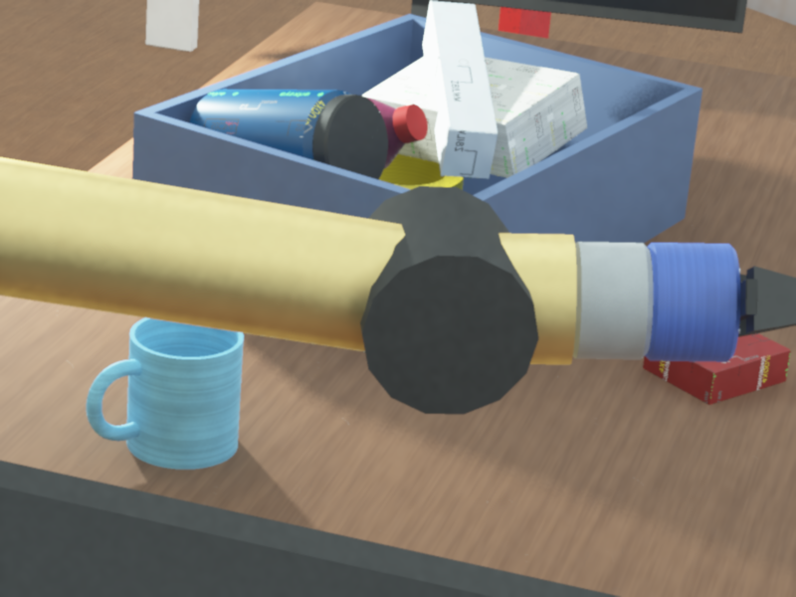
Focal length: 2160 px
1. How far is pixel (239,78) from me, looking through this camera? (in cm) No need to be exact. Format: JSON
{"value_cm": 178}
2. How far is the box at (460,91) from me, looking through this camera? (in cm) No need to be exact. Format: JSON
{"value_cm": 177}
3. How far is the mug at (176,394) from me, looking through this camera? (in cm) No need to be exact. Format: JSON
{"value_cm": 139}
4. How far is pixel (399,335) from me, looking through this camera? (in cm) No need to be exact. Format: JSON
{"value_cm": 112}
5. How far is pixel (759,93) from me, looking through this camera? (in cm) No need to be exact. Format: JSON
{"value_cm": 226}
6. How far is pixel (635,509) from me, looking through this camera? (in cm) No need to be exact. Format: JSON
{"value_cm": 141}
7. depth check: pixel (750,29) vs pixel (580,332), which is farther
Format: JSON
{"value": "pixel (750,29)"}
